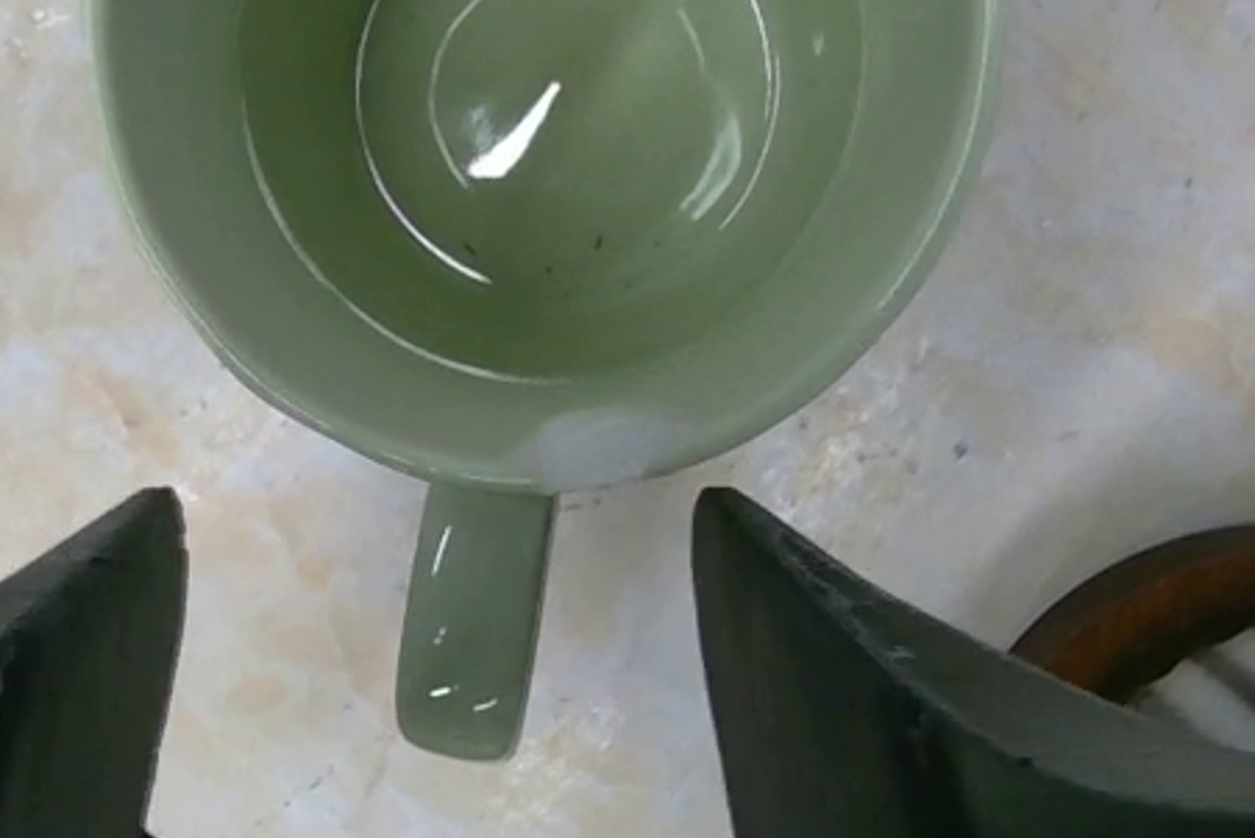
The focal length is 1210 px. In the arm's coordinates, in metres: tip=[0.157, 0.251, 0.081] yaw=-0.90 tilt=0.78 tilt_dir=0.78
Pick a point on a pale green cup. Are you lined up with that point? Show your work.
Pale green cup: at (638, 20)
Where the gripper would land, going straight down: (438, 508)
Gap right in the picture ≈ 0.026 m
Gap up in the picture ≈ 0.068 m
Picture right, in the arm's axes = (cos(yaw), sin(yaw)) = (cos(-0.90), sin(-0.90)) = (0.622, -0.783)
Picture up, in the arm's axes = (-sin(yaw), cos(yaw)) = (0.783, 0.622)
Move = gap right × picture right + gap up × picture up = 0.026 × (0.622, -0.783) + 0.068 × (0.783, 0.622) = (0.069, 0.022) m
Target = tip + move = (0.157, 0.251) + (0.069, 0.022) = (0.226, 0.273) m
Length of the move = √(0.069² + 0.022²) = 0.072 m
Lined up (within 0.02 m)? 0.072 ≥ 0.02, so no
